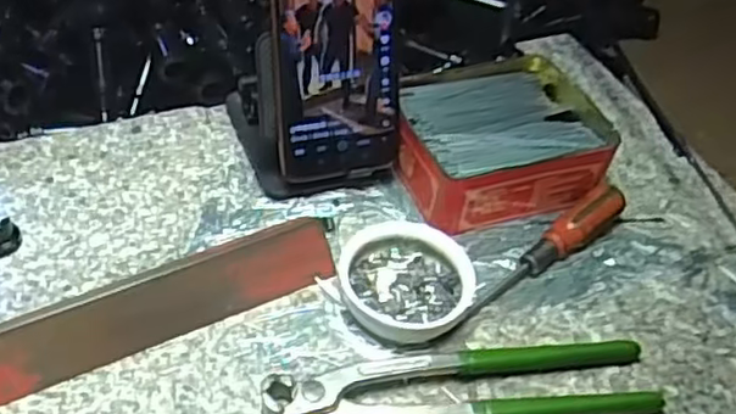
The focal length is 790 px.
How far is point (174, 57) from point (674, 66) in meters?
0.450

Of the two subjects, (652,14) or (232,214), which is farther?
(652,14)

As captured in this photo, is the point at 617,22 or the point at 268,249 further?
the point at 617,22

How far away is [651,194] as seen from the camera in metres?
0.554

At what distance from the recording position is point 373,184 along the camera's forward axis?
524 mm

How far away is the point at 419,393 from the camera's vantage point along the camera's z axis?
0.419 metres

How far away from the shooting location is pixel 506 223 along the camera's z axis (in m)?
0.516

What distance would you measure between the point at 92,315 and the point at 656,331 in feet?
1.027

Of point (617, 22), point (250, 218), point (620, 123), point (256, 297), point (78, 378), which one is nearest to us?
point (78, 378)

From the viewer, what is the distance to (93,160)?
0.512m

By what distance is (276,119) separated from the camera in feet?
1.560

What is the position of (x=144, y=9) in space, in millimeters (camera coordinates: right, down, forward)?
(-167, -148, 570)

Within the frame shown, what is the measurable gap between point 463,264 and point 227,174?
16.8 cm

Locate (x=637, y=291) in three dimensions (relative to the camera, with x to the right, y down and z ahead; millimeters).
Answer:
(156, 50, 491)

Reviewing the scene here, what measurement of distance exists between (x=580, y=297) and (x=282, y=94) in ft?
0.694

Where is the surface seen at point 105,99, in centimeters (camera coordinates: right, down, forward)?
(-19.3, -7.9, 55.7)

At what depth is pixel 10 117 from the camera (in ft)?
1.658

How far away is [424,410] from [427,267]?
91 mm

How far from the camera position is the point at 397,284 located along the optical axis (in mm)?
457

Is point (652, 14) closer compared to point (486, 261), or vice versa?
point (486, 261)

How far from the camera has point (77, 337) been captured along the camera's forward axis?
39.8cm

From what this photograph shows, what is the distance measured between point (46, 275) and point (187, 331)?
0.307 feet

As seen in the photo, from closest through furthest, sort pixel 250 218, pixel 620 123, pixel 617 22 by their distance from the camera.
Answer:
pixel 250 218, pixel 620 123, pixel 617 22
